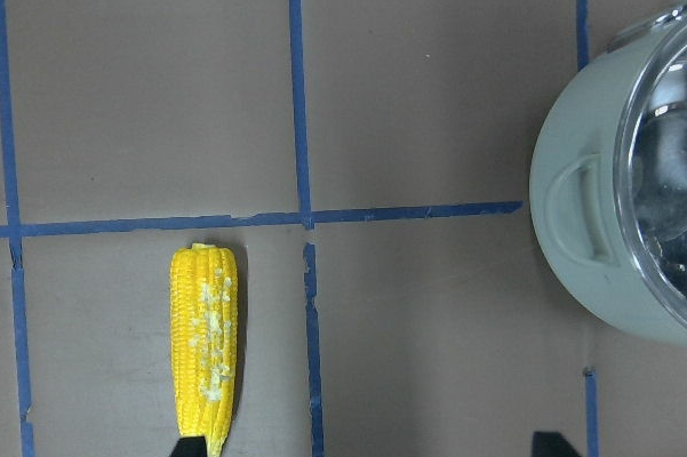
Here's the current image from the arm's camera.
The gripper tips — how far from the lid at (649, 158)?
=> ~361 millimetres.
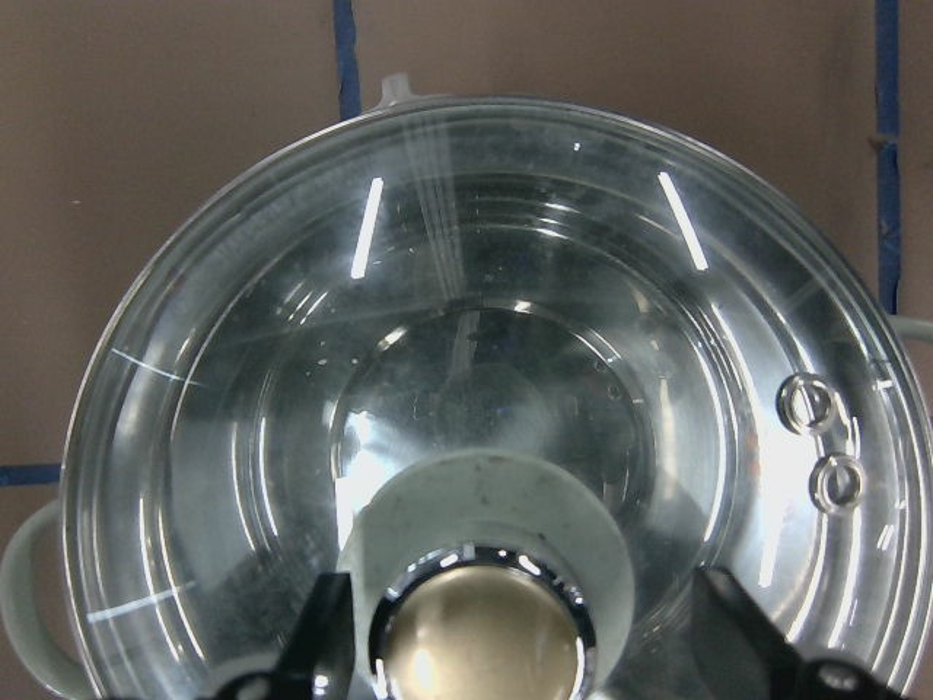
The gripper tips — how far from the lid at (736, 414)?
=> ~120 millimetres.
